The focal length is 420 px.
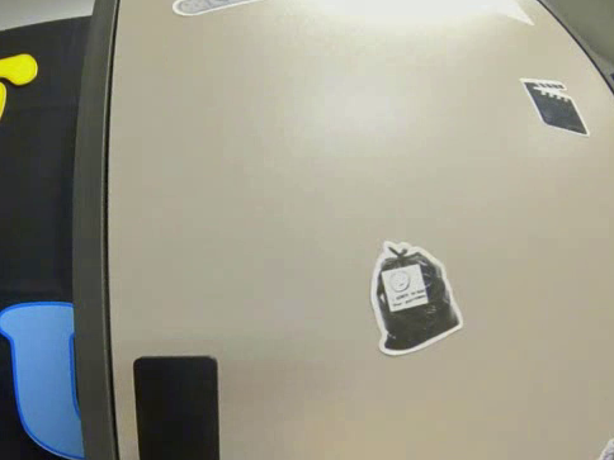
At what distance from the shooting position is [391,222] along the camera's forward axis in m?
0.170

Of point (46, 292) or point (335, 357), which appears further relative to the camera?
point (46, 292)

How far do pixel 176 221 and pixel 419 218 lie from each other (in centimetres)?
9.8

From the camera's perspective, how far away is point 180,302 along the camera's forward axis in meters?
0.145

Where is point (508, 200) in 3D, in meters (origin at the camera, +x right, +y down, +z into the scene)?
(0.098, -0.022, 0.185)

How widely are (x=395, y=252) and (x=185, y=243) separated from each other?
8.2 cm

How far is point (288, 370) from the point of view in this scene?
0.479 feet

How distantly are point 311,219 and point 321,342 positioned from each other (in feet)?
0.177

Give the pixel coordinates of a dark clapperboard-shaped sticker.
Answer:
[553, 107]

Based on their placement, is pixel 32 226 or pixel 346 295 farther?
pixel 32 226

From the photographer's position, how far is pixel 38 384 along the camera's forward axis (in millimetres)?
474

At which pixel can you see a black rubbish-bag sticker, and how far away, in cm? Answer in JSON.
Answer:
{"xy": [415, 298], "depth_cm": 16.4}

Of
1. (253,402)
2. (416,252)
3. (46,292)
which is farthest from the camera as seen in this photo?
(46,292)

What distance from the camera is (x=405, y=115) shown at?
0.186 meters

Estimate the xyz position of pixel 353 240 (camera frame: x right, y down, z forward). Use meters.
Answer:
(0.018, 0.004, 0.164)

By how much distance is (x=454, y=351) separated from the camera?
0.162 m

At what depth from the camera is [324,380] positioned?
0.148 meters

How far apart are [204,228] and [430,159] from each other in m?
0.106

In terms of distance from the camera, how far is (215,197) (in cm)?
15.8
